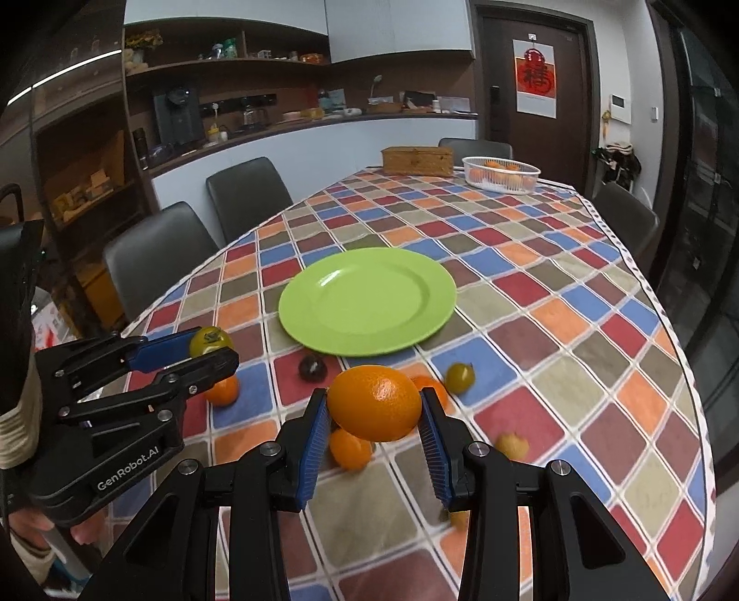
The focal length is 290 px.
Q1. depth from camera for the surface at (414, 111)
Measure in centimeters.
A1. 164.1 cm.

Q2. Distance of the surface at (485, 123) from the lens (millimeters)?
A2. 1680 mm.

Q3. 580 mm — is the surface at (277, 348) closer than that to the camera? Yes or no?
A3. Yes.

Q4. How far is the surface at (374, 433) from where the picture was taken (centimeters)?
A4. 10.7 cm.

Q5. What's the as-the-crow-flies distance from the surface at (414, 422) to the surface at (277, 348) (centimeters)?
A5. 23.9 cm.

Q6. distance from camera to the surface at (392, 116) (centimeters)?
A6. 164.7 cm.

